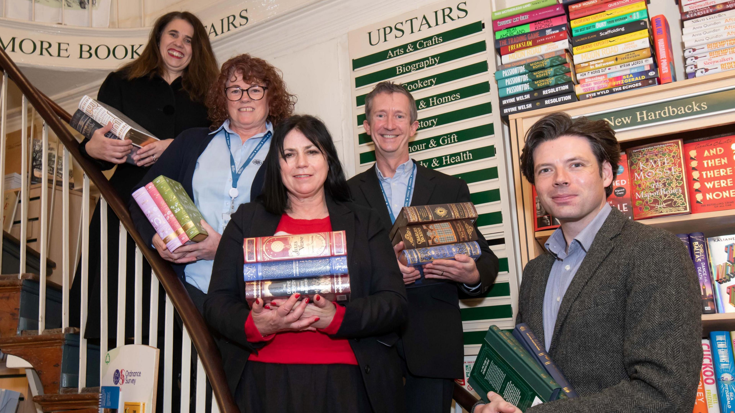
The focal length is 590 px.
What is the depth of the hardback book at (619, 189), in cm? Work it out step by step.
Edge pixels: (623, 151), (629, 218)
True size ≈ 26.6 cm
Size in pixels = √((629 − 623)² + (218 − 151)²) = 67 px
Depth = focal length × true size / size in pixels = 590 × 26.6 / 67 = 234.2 cm
